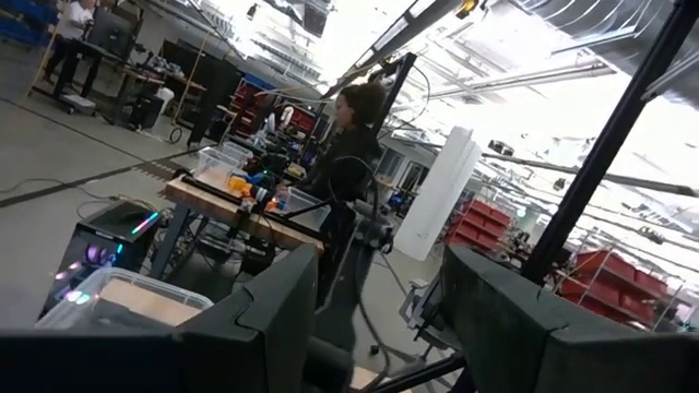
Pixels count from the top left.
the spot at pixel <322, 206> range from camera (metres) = 1.90
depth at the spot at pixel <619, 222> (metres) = 4.51
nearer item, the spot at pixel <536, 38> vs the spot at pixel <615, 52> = spot at pixel <615, 52>
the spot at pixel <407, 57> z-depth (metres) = 1.72
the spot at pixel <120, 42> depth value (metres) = 4.86
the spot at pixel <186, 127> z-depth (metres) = 5.41
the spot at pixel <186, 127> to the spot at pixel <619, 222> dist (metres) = 6.22
